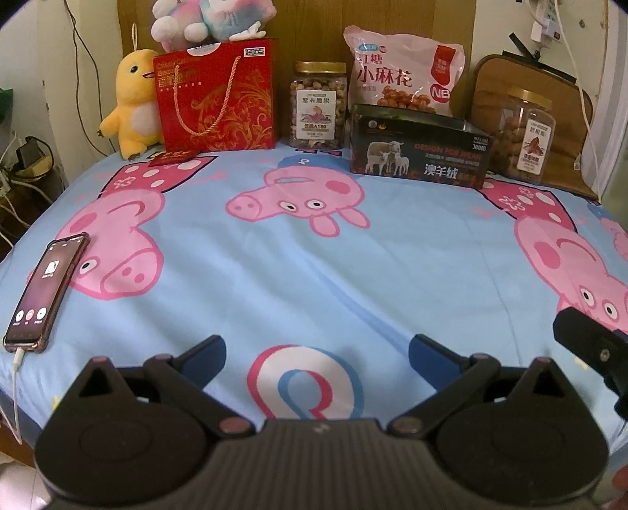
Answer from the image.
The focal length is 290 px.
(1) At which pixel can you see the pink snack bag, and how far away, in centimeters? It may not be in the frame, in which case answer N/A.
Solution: x=404, y=72, 40.6 centimeters
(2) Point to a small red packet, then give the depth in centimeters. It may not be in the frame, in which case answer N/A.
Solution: x=174, y=156, 41.9 centimeters
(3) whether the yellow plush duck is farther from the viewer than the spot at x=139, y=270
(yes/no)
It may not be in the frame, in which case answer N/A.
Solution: yes
